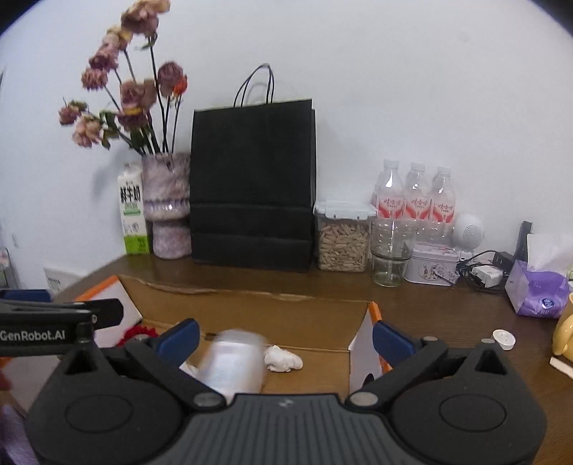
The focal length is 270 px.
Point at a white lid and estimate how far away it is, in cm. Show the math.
Pixel: (335, 210)
Edges: (314, 209), (376, 211)
Span in the image = √((376 - 314)² + (211 - 209)²) = 62 px
True span ≈ 11.7 cm
Distance from the camera = focal length · true span / span in the image = 270 · 11.7 / 62 = 51.0 cm
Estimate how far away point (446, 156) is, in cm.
49.0
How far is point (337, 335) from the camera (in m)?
0.285
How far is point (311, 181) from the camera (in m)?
0.463
